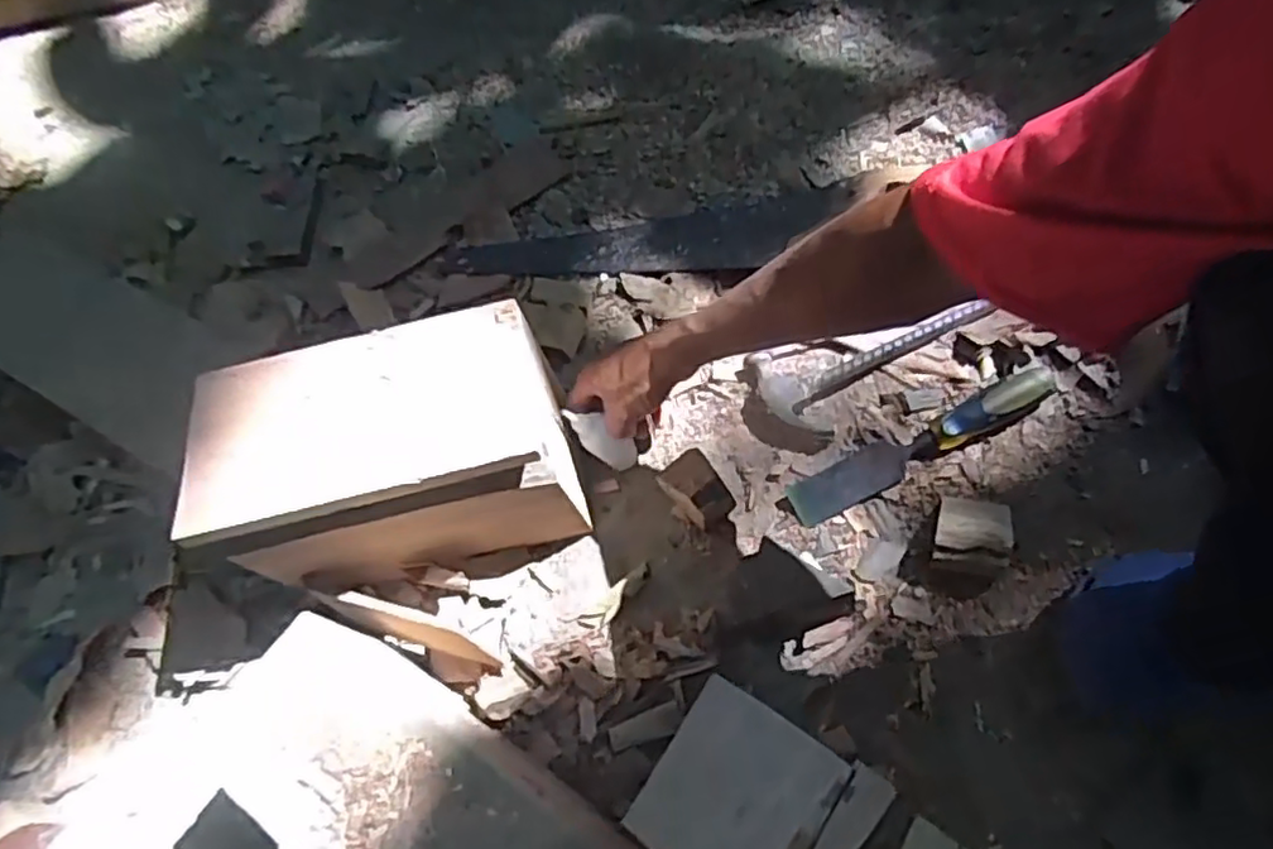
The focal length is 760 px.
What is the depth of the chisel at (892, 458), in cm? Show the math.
Edge pixels: (790, 511), (1055, 377)
True size ≈ 25.0 cm
Size in pixels = √((1055 - 790)² + (511 - 377)²) = 297 px
Depth = focal length × true size / size in pixels = 760 × 25.0 / 297 = 64.0 cm
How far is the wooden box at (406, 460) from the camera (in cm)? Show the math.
Edge pixels: (171, 532), (568, 439)
True size ≈ 32.1 cm
Size in pixels = √((568 - 171)² + (532 - 439)²) = 408 px
Depth = focal length × true size / size in pixels = 760 × 32.1 / 408 = 59.8 cm
